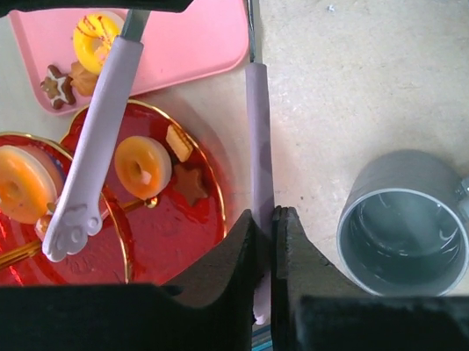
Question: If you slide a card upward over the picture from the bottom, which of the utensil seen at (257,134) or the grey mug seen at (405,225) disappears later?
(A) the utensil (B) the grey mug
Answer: A

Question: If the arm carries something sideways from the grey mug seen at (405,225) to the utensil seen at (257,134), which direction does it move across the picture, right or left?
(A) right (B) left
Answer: B

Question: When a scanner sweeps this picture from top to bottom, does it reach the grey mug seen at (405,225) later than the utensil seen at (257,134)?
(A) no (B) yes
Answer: B

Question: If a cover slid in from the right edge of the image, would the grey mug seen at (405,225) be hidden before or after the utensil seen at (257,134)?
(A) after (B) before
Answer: B

